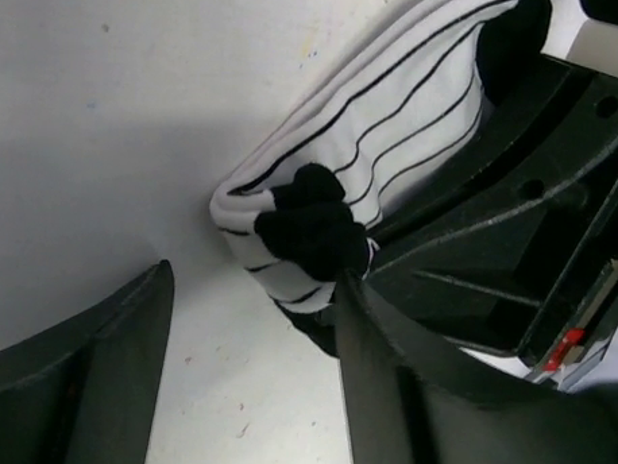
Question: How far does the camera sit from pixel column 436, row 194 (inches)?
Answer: That's 7.5 inches.

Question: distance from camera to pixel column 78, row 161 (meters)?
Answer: About 0.119 meters from the camera.

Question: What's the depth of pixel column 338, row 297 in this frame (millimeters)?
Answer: Depth: 139 millimeters.

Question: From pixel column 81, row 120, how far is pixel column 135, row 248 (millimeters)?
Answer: approx 39 millimeters

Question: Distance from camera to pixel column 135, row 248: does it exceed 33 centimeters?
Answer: no

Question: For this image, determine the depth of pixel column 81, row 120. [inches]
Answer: Roughly 4.5 inches from the viewpoint.

